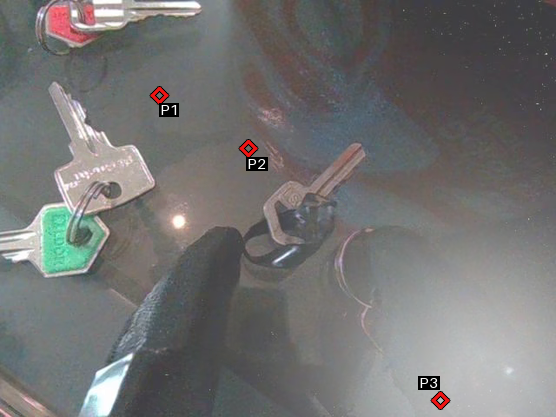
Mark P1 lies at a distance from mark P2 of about 42mm.
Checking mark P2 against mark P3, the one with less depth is mark P3.
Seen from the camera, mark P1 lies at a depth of 136mm.
